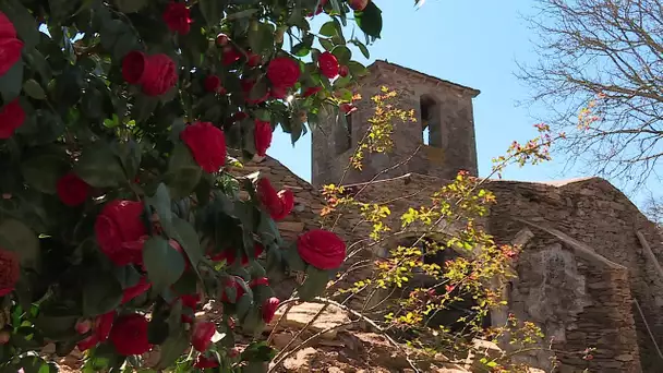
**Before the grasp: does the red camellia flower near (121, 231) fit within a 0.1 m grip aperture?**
Yes.

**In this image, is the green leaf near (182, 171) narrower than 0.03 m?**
No.

